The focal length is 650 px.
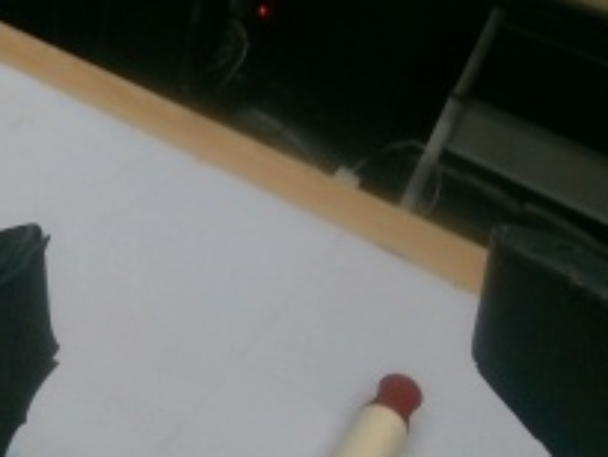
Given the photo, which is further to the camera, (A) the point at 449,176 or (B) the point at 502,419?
(A) the point at 449,176

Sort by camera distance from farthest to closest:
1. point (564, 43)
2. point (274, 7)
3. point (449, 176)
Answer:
point (274, 7), point (449, 176), point (564, 43)

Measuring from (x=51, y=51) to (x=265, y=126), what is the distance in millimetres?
1460

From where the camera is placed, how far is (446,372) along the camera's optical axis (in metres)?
0.37

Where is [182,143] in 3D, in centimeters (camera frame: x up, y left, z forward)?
(6.9, 10.0, 52.2)

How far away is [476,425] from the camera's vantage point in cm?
33.9

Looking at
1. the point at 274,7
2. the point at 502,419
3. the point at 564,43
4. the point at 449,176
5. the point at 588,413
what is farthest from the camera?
the point at 274,7

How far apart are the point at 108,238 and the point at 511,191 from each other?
5.471ft

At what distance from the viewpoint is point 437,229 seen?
527mm

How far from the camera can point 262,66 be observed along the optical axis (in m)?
2.04

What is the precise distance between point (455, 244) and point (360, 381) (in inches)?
8.14

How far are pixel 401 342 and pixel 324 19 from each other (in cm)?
164.6

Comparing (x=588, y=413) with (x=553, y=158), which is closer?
(x=588, y=413)

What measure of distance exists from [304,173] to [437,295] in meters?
0.17

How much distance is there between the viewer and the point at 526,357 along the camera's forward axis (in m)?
0.09

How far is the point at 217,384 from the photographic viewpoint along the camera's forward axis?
0.31m

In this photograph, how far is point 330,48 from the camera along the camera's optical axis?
1.89 meters

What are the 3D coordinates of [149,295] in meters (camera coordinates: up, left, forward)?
(-0.037, 0.085, 0.345)

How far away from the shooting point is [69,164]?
423 millimetres

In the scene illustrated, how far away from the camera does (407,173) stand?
180.6 cm

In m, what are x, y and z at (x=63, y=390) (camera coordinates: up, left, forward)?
(-0.073, 0.108, 0.277)

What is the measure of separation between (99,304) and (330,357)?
4.97 inches

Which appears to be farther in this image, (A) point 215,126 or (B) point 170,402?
(A) point 215,126
